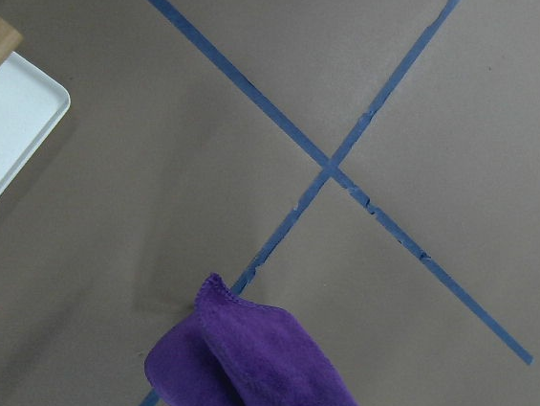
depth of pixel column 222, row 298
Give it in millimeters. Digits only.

302

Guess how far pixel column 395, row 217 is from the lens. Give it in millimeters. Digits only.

402

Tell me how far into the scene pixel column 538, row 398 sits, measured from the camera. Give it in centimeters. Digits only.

48.1

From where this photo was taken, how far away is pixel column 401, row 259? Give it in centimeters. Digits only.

40.7

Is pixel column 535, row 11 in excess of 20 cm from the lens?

yep

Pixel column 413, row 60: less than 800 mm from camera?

yep

